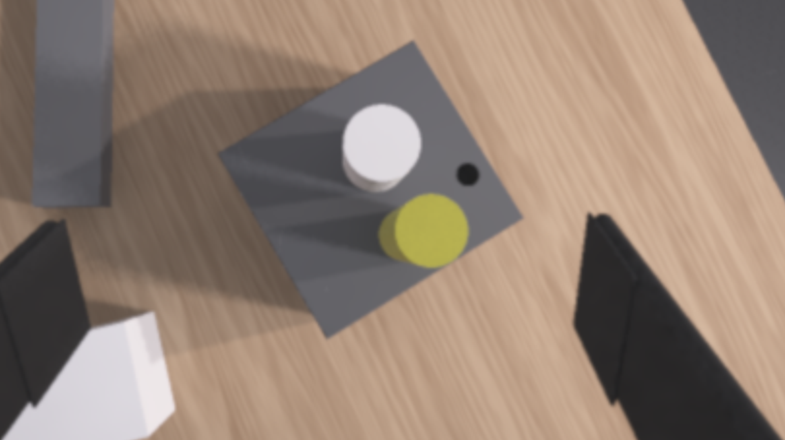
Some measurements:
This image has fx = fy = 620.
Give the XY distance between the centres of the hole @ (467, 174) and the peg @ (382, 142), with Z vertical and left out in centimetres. 3
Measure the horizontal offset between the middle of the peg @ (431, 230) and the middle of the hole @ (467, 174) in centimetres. 3
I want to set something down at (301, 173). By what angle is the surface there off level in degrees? 0
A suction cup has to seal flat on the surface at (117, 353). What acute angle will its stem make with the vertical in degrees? 0
